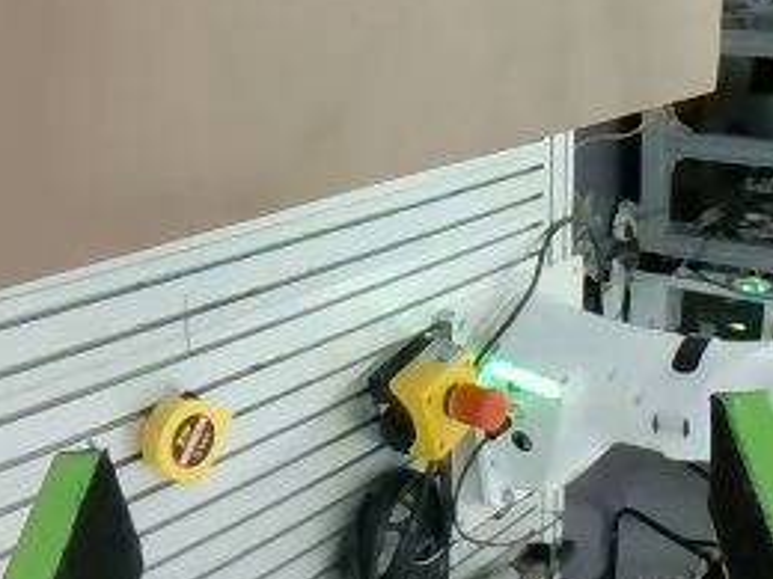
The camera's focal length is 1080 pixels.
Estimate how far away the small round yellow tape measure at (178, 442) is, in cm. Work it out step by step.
Actual size ≈ 5.8 cm
Opposite edges: (163, 472), (201, 398)
Size in the image = √((201 − 163)² + (472 − 398)²) = 83 px
Depth = focal length × actual size ÷ size in the image = 1080 × 5.8 ÷ 83 = 75.5 cm
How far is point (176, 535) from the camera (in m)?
0.753
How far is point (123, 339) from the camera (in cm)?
69.7
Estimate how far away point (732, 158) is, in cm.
284.8
